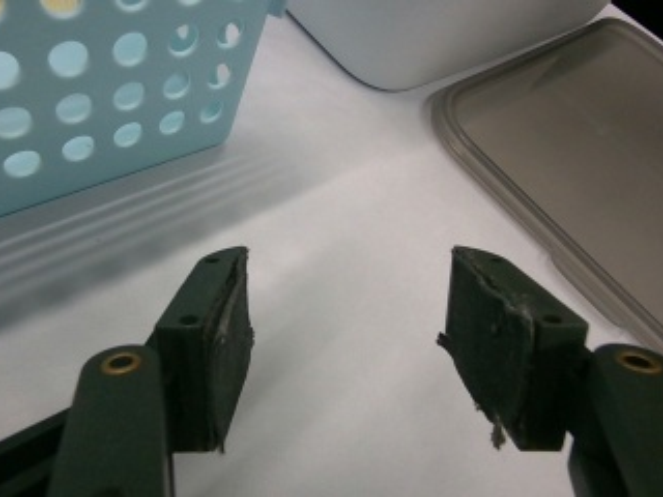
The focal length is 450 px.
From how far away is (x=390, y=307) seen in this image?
0.16 m

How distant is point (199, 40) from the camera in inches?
4.76

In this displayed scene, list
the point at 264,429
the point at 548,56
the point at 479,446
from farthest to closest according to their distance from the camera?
the point at 548,56 → the point at 479,446 → the point at 264,429

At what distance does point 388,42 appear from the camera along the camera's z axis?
0.20 m

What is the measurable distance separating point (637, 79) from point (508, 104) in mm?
163

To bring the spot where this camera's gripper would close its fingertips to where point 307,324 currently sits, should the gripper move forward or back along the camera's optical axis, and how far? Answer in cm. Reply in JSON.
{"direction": "forward", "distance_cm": 3.4}

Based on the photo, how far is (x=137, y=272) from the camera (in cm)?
13.6

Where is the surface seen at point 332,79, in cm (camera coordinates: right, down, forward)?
(0.0, -8.4, 22.3)

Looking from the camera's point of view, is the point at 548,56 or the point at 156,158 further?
the point at 548,56

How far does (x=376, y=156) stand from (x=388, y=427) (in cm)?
11.7

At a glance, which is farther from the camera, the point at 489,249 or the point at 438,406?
the point at 489,249

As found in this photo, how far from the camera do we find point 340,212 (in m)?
0.18

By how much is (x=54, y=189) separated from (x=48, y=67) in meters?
0.04

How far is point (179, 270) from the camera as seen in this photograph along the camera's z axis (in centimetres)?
14.1

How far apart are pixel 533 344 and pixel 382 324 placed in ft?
0.29

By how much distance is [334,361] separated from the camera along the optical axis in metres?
0.14

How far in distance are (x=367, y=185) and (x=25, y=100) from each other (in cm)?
12.6

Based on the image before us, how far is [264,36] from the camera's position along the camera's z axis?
222 mm

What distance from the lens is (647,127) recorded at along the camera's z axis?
31.6cm

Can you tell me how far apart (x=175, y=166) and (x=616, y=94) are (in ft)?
1.04

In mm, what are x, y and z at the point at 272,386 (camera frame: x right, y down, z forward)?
(-18, 41, 133)

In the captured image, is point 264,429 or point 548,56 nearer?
point 264,429

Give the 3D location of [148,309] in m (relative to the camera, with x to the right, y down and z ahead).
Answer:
(-0.055, 0.018, 0.131)

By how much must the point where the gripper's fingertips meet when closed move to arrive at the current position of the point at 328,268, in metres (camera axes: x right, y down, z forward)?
(-0.006, 0.000, 0.049)

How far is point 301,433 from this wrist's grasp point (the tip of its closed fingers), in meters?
0.05

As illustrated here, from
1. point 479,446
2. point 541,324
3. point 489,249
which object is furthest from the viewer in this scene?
point 489,249

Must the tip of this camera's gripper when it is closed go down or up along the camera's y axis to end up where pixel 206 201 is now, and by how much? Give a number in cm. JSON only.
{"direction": "up", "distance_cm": 2.4}
